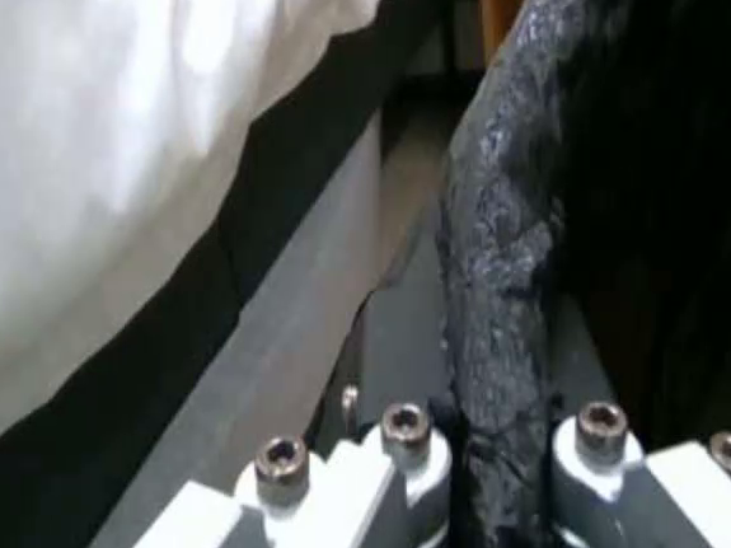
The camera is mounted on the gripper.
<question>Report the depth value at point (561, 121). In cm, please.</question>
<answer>About 11.6 cm.</answer>
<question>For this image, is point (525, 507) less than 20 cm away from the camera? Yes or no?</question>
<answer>Yes.</answer>
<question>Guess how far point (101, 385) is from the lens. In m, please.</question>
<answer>About 0.352 m.</answer>
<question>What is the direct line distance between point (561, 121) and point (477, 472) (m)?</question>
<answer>About 0.054 m.</answer>
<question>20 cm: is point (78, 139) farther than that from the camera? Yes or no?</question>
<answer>Yes.</answer>
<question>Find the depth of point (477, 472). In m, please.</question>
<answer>About 0.091 m.</answer>
